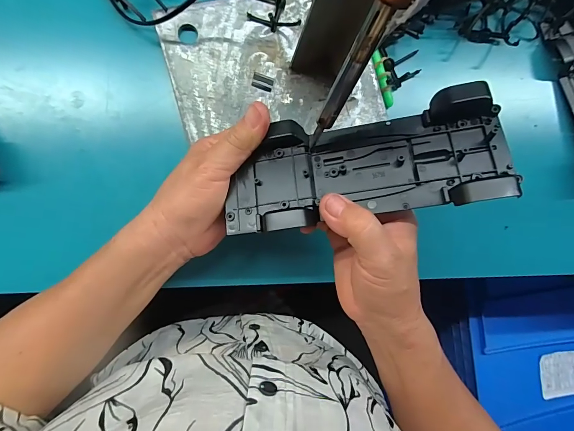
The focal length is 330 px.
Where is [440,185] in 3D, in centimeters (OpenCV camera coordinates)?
(10.2, -2.0, 22.6)

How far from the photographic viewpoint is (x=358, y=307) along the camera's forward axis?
0.25 metres

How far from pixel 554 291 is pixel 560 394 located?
17.9cm

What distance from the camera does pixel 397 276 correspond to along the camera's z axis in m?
0.23

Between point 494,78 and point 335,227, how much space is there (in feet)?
0.98

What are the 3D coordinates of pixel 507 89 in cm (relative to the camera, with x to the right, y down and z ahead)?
(24.5, -14.0, 37.7)

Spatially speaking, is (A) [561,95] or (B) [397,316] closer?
(B) [397,316]

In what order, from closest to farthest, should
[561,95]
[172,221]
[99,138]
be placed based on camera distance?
[172,221] → [99,138] → [561,95]

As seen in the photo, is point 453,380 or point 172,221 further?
point 453,380

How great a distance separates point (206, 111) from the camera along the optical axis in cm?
31.5

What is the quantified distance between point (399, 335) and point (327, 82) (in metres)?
0.24

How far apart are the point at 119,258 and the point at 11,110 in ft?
0.60

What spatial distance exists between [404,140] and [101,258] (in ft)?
0.78

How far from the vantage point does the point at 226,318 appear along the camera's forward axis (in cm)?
40.7

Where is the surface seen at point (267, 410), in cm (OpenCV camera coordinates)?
(-1.3, 12.6, 21.6)

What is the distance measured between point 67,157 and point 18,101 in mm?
66

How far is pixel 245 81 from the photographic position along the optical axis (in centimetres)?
32.1

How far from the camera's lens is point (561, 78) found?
36.6 centimetres

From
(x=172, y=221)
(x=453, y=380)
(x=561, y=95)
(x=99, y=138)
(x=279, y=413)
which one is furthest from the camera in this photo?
(x=561, y=95)

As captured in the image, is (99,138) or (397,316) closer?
(397,316)

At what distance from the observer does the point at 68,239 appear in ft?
1.00

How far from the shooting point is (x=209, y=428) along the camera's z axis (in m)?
0.19

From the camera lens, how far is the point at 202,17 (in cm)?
31.6
